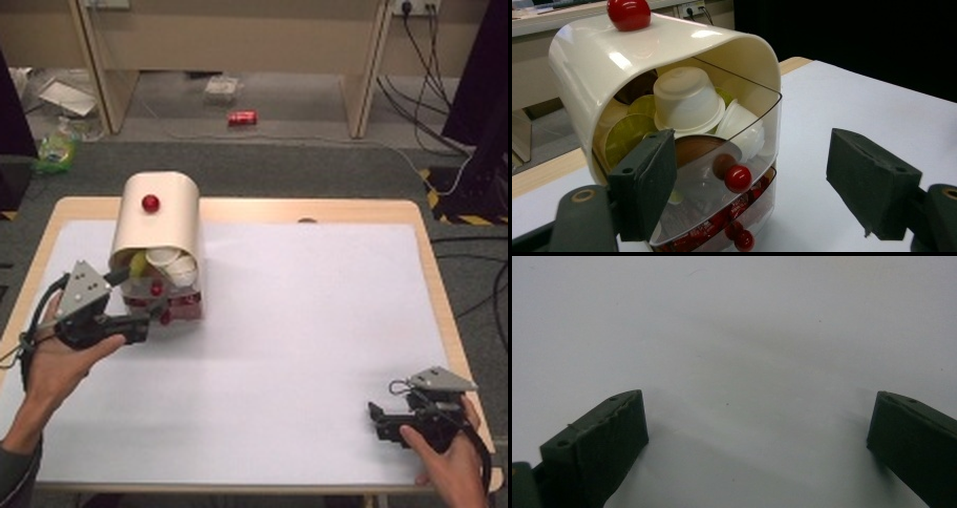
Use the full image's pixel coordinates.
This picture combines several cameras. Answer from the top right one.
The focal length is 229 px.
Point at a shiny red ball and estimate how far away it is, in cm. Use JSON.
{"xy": [629, 13], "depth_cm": 13.9}
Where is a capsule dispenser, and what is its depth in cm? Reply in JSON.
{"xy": [669, 105], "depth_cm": 14.5}
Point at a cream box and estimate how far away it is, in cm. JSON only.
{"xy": [643, 58], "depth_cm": 10.9}
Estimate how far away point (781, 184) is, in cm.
30.0
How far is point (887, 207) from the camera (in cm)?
6.8
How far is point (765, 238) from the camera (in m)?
0.245
